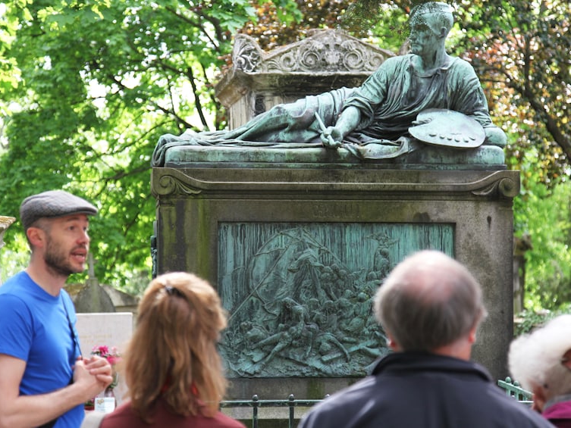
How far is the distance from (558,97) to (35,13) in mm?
9592

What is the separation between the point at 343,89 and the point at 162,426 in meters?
8.91

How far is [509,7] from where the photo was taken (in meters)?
27.6

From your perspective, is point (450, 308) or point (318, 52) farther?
point (318, 52)

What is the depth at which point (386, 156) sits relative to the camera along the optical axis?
41.3 ft

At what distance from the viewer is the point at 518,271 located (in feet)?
113

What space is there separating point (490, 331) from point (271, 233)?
76.5 inches

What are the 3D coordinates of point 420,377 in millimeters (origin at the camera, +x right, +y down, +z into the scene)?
(398, 483, 4624)

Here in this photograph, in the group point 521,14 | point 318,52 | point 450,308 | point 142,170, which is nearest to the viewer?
point 450,308

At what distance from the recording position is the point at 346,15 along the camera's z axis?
25.9 metres

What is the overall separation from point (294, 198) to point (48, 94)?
19773 mm

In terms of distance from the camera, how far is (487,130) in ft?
42.4

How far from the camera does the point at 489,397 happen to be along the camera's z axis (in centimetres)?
460

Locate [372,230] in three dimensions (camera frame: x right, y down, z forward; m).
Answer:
(0.70, 0.13, 12.53)

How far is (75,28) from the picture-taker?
97.0 ft

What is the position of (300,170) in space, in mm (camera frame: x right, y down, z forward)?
(121, -351, 12527)

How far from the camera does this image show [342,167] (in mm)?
12611

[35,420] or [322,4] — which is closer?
[35,420]

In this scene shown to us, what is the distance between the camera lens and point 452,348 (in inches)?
184

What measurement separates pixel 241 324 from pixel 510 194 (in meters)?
2.39

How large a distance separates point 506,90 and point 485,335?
702 inches

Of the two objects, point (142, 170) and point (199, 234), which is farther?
point (142, 170)

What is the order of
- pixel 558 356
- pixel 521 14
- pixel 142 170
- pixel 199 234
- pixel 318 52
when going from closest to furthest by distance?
pixel 558 356 → pixel 199 234 → pixel 318 52 → pixel 521 14 → pixel 142 170
